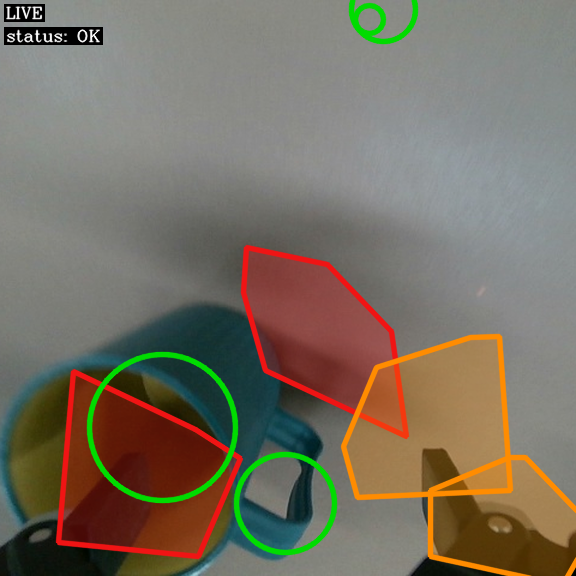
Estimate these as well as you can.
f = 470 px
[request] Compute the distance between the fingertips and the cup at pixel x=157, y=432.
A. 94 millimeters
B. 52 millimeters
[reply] A
